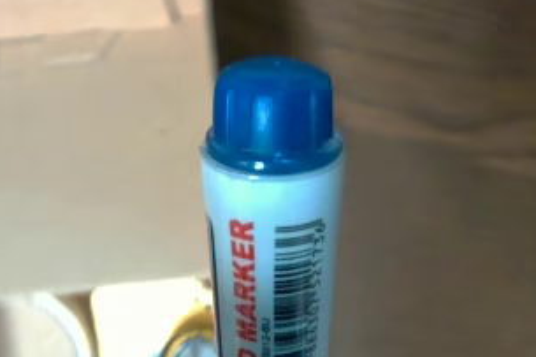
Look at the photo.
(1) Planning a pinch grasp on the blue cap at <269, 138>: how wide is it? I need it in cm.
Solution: 1.2
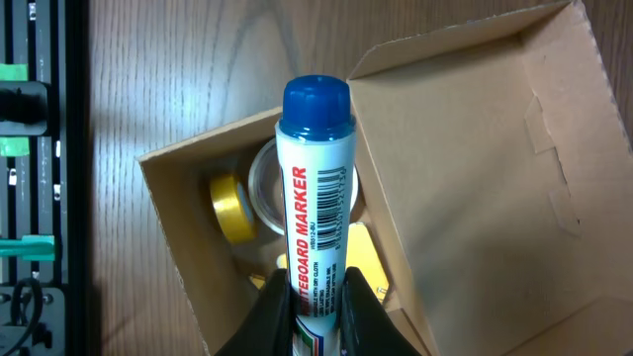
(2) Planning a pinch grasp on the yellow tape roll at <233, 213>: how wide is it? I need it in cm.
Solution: 2.4
